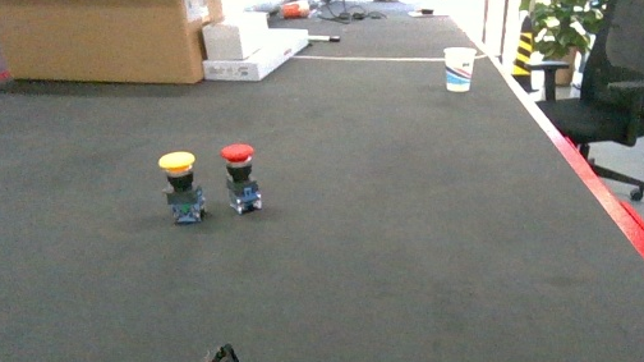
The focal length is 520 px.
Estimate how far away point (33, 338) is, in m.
0.443
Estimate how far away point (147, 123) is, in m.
0.972
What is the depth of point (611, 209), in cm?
67.5
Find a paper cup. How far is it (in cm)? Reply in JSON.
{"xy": [459, 68], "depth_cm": 115.7}
